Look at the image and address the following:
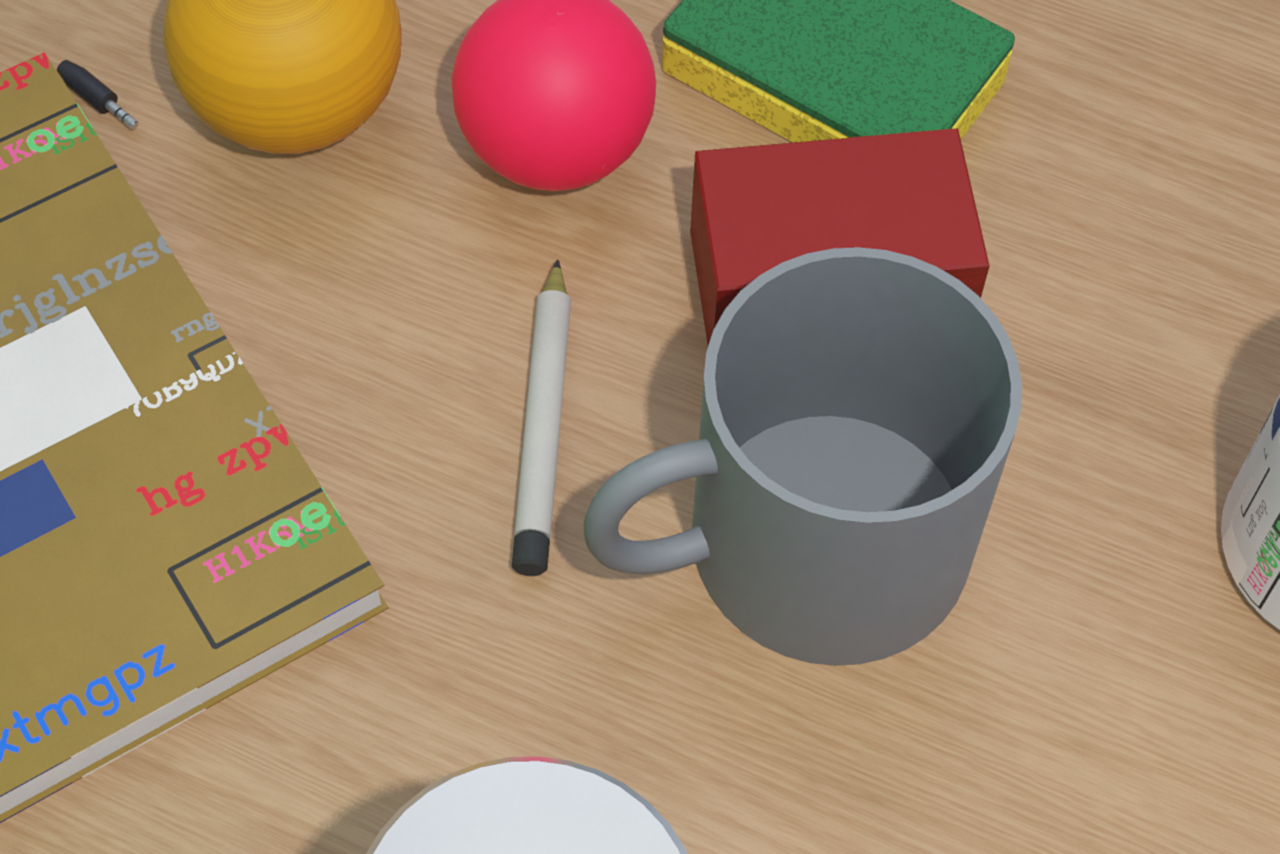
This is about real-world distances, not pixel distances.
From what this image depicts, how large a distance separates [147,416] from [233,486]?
37 millimetres

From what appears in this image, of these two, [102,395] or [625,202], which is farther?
[625,202]

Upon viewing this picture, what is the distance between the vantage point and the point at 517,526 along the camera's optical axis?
0.690m

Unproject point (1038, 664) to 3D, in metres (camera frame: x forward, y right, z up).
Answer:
(0.680, 0.119, -0.071)

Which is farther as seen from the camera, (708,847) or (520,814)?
(708,847)

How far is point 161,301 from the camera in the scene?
71.8 cm

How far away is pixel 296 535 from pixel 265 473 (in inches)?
0.93

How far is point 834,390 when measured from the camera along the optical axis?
70.2 centimetres

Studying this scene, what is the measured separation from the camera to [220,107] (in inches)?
28.52

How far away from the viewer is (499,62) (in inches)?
28.02

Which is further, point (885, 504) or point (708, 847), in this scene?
point (885, 504)

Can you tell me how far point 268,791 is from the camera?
65.7cm

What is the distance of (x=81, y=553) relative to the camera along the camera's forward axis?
0.675 metres

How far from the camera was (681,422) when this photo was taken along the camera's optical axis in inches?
28.30

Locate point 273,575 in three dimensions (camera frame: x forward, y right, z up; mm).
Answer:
(672, -108, -44)

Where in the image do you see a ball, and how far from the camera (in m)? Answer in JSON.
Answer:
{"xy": [553, 90], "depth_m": 0.708}

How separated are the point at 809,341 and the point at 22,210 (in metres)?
0.261

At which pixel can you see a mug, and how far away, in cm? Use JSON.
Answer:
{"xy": [842, 430], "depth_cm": 71.4}

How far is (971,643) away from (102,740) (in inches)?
10.09
